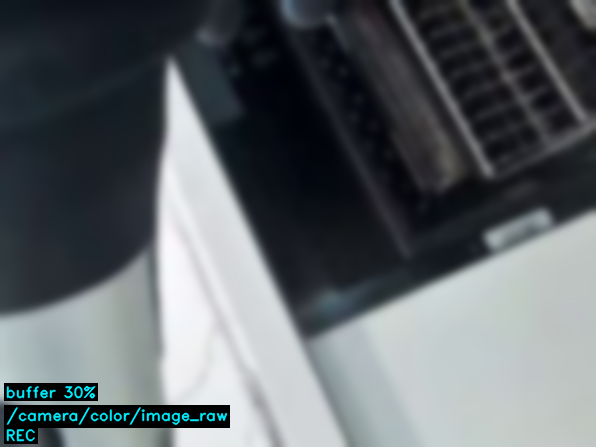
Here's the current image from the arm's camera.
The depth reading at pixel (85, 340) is 6.9 centimetres.
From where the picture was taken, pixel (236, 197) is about 59.3 centimetres away.
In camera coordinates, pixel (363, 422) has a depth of 58.9 centimetres.
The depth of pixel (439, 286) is 62.5 centimetres.
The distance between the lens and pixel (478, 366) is 61.5 centimetres.
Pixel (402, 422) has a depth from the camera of 59.4 centimetres.
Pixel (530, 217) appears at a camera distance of 64.6 centimetres.
